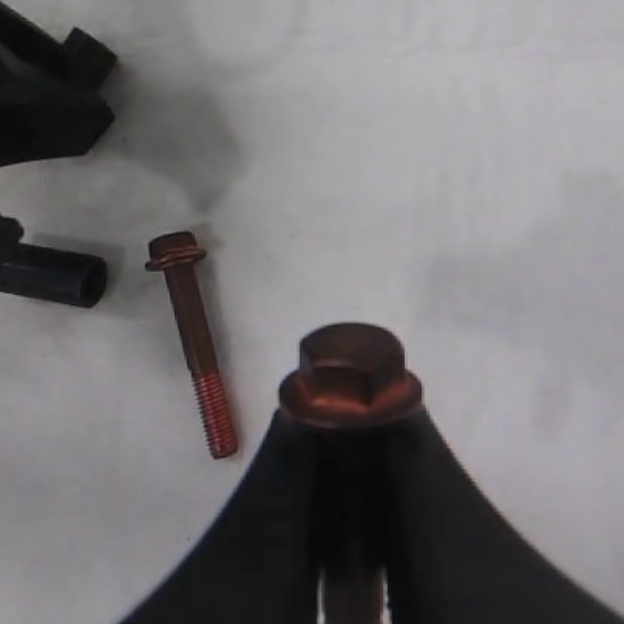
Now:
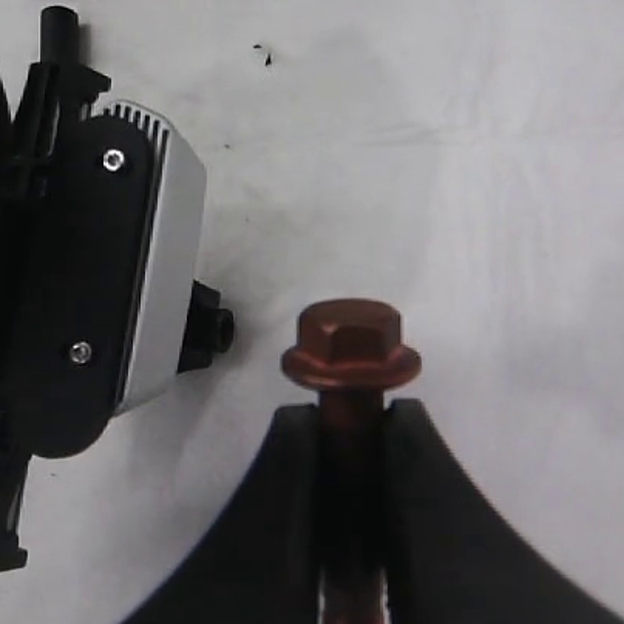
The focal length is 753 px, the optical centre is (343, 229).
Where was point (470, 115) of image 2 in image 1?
[404, 19]
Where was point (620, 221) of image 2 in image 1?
[573, 163]
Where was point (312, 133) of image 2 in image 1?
[208, 32]
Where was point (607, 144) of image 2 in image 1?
[567, 65]
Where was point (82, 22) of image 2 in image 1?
out of view
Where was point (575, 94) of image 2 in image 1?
[533, 0]
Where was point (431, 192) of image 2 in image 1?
[351, 116]
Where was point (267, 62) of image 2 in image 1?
out of view
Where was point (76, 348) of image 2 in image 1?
moved
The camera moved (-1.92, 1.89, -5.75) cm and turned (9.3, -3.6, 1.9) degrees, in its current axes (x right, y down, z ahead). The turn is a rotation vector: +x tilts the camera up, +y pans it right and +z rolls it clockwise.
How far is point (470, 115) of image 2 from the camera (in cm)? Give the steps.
In image 1: (404, 19)
Lens distortion: small
With the camera's turn undone = (404, 19) rotated by (-9.3, 3.6, -1.9) degrees = (444, 143)
Disparity in y = 143 − 115 = 28 px
Pixels from centre = 143 − 229 = -86 px
Depth = (focal length × move down − pixels from centre × move ahead) ÷ disparity = (753 × 1.89 − (-86) × (-5.75)) ÷ 28 = (1423.17 − 494.5) ÷ 28 = 928.67 ÷ 28 = 33.2 cm
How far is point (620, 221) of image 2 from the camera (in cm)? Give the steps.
In image 1: (573, 163)
Lens distortion: small
With the camera's turn undone = (573, 163) rotated by (-9.3, 3.6, -1.9) degrees = (625, 277)
Disparity in y = 277 − 221 = 56 px
Pixels from centre = 277 − 229 = 48 px
Depth = (focal length × move down − pixels from centre × move ahead) ÷ disparity = (753 × 1.89 − 48 × (-5.75)) ÷ 56 = (1423.17 − (-276)) ÷ 56 = 1699.17 ÷ 56 = 30.3 cm
